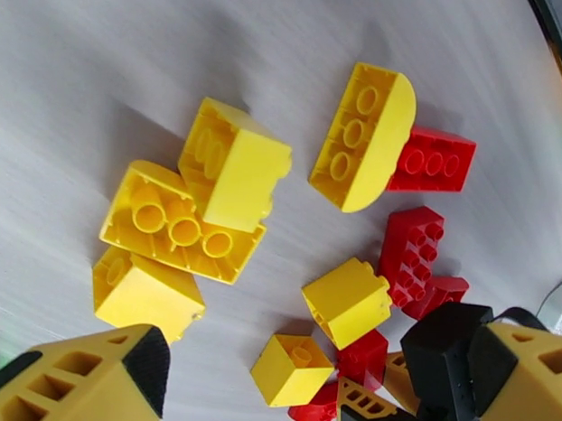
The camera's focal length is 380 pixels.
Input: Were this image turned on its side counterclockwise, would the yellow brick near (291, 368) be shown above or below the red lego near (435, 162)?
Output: below
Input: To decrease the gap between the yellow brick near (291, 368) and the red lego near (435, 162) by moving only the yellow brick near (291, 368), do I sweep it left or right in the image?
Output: right
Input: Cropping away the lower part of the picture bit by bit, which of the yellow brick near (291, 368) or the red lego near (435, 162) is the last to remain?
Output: the red lego
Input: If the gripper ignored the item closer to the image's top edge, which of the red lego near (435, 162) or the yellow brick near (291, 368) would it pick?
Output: the yellow brick
